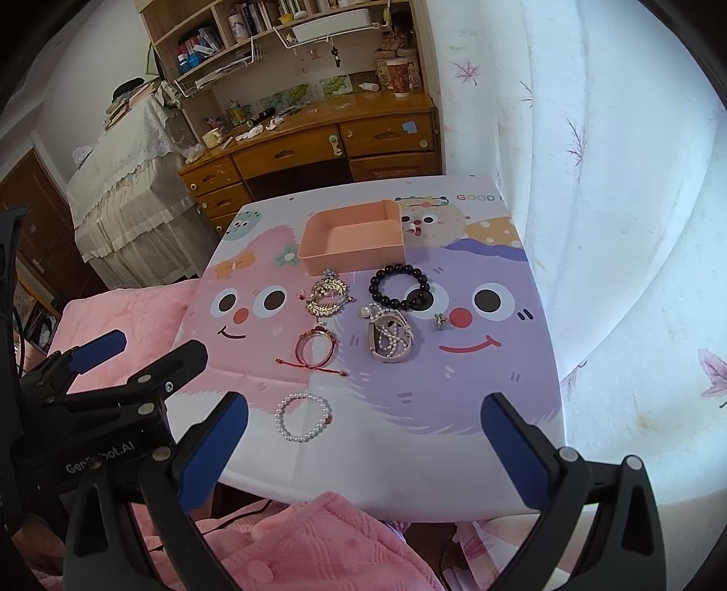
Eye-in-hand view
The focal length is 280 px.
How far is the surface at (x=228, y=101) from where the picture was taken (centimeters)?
Estimated at 113.4 cm.
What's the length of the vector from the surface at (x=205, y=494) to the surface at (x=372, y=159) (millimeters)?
Approximately 1114 mm.
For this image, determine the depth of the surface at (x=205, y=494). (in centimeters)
It's about 6.4 cm away.
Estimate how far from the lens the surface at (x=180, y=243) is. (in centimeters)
It's roughly 126.3 cm from the lens.
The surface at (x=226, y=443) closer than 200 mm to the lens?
yep
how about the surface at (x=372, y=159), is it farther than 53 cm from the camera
yep
